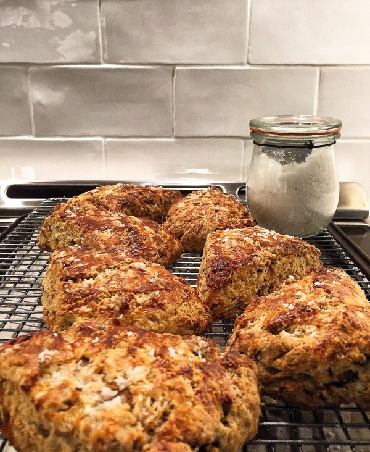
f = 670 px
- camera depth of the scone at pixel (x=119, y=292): 429 millimetres
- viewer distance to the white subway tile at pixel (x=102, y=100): 646 millimetres
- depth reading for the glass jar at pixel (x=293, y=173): 539 millimetres
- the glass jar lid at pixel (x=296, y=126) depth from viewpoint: 537 millimetres
